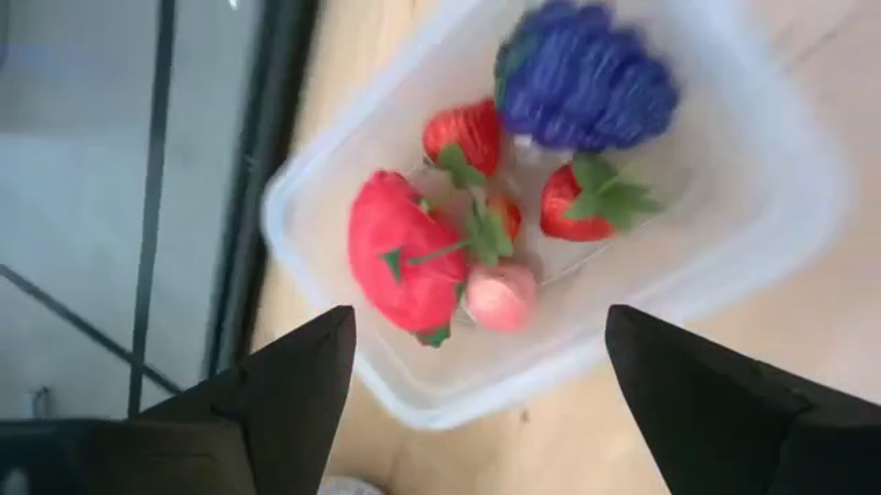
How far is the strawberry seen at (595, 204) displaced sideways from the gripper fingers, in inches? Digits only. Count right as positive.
1.7

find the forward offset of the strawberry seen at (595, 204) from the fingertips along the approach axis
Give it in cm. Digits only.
5.5

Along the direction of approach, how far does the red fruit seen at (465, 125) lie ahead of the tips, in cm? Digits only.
7.9

